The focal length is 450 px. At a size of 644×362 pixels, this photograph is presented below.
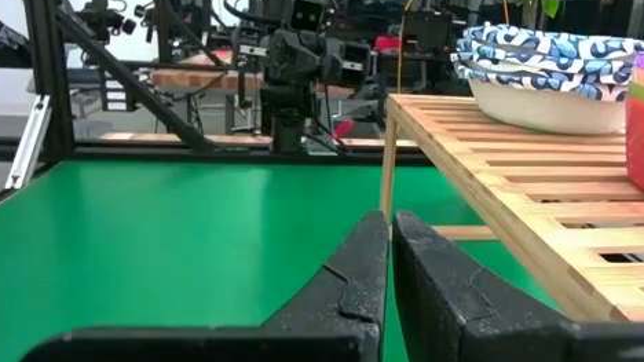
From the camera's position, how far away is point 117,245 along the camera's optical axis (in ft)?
1.63

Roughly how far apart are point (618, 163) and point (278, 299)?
0.29 meters

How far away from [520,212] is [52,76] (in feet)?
2.51

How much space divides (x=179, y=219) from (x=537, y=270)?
473 millimetres

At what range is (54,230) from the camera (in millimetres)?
526

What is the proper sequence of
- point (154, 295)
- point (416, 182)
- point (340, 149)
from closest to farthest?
1. point (154, 295)
2. point (416, 182)
3. point (340, 149)

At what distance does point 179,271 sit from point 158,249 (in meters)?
0.05

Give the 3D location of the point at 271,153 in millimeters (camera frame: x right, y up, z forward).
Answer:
(-86, 49, 785)

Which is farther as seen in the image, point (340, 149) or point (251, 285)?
point (340, 149)

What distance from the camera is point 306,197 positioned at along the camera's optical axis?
63.6cm

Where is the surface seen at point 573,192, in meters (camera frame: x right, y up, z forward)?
(0.121, -0.005, 0.205)

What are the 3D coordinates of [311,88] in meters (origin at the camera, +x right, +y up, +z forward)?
(-0.015, 0.149, 0.719)

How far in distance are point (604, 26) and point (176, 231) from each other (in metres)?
4.28

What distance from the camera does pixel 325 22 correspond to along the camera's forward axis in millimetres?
605

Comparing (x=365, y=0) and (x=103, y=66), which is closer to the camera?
(x=103, y=66)

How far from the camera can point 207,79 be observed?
1880mm

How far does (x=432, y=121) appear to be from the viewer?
33.7 cm

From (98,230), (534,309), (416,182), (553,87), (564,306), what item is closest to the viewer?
(534,309)

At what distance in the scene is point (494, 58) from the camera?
301mm

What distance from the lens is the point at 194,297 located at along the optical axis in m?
0.41

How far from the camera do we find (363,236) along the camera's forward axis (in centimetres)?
9.0

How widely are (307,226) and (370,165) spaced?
268 millimetres

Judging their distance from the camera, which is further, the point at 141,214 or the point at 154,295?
the point at 141,214
